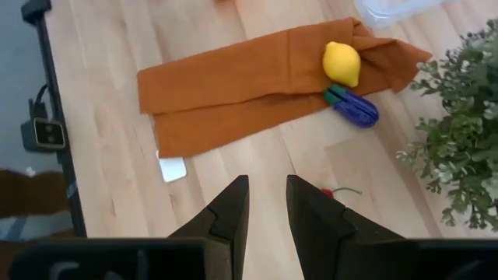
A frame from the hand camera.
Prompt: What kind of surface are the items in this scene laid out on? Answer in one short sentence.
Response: They are laid out on a light wooden surface.

Prompt: distance left right from fingers to the small white tag at pixel (170, 168)? [inches] Count right as positive.
Response: -4.8

Prompt: How far from the tips of my gripper is the orange cloth at pixel (257, 89)? [inches]
Response: 10.3

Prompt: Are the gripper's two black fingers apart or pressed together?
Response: Apart

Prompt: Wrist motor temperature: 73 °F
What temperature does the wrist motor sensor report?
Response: 73 °F

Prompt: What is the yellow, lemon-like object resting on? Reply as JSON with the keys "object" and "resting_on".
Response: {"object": "yellow lemon-like object", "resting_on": "orange-brown cloth"}

